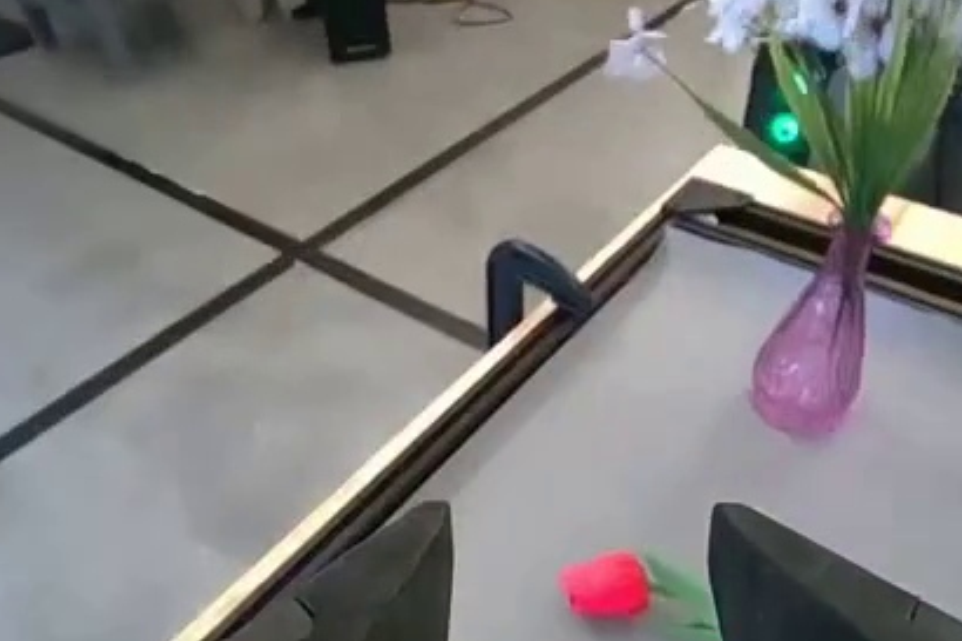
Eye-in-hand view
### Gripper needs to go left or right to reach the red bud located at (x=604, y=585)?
right

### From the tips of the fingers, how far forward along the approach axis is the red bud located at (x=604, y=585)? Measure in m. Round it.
0.25 m

